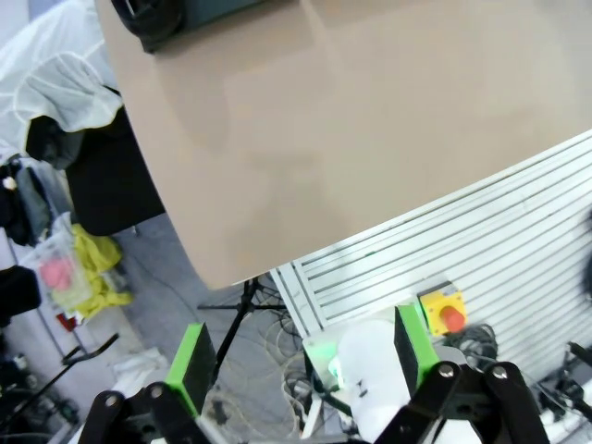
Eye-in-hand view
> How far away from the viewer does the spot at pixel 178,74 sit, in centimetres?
The depth of the spot at pixel 178,74 is 42.7 cm.
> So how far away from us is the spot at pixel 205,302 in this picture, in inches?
The spot at pixel 205,302 sits 57.5 in from the camera.
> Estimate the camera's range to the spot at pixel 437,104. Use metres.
Measured from the camera, the spot at pixel 437,104 is 0.427 m away.
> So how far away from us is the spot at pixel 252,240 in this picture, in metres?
Relative to the camera, the spot at pixel 252,240 sits at a depth of 0.470 m.
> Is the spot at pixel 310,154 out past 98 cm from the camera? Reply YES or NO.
NO
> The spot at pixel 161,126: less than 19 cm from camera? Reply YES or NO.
NO
